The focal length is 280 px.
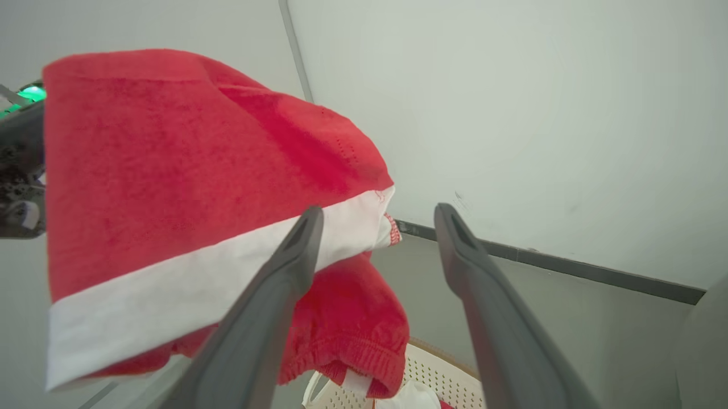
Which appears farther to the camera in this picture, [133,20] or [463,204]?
[463,204]

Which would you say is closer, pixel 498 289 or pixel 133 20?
pixel 498 289

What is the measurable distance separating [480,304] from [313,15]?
3.019 ft

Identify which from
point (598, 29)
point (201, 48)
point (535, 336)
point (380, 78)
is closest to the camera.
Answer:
point (535, 336)

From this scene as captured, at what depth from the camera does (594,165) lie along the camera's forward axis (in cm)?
57.2

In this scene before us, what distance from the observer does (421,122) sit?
76.1 cm

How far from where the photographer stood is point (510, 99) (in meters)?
0.61

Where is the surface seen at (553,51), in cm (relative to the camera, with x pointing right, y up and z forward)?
(35.7, 28.5, 52.0)

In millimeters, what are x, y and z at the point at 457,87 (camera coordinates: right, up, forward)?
(220, 270, 658)

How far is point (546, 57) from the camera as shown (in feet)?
1.74

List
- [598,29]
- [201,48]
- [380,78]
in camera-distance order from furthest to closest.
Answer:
[380,78], [201,48], [598,29]

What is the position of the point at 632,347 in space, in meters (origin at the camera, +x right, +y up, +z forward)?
(0.539, -0.288, 0.543)

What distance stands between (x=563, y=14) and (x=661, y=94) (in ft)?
0.70

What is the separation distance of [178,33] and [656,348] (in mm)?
1182

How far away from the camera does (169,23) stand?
1.918ft

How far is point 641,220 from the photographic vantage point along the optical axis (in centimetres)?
56.8

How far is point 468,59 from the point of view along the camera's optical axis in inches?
24.17

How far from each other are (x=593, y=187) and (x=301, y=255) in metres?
0.72

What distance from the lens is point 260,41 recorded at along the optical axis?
0.76 metres

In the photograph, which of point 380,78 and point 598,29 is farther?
point 380,78

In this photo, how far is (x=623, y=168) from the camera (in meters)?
0.54

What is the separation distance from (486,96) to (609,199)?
1.114 ft

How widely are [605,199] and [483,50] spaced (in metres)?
0.41
